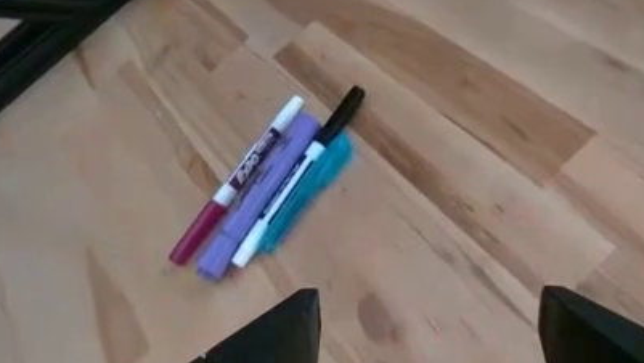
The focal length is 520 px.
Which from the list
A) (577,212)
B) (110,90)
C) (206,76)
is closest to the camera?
(577,212)

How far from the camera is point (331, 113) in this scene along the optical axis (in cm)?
35.5

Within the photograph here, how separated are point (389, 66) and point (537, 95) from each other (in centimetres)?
10.4

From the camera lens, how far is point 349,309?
0.276 meters

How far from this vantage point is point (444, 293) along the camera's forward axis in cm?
25.6

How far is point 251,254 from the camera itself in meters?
0.318

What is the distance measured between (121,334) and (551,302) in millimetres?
310

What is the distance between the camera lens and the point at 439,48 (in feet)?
1.118

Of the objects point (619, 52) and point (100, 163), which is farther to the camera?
point (100, 163)

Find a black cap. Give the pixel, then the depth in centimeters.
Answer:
(322, 132), 33.4 centimeters

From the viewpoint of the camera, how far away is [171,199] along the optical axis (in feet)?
1.257

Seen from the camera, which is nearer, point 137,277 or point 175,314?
point 175,314

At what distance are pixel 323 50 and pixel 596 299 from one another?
25.7 cm

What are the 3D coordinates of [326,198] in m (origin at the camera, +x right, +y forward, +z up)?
(0.004, 0.321, -0.011)

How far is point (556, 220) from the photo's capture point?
0.248 meters

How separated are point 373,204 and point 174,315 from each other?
5.59 inches

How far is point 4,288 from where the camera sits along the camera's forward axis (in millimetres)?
418

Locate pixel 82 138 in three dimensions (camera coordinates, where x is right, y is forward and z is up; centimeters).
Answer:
(-20.0, 47.1, 3.5)
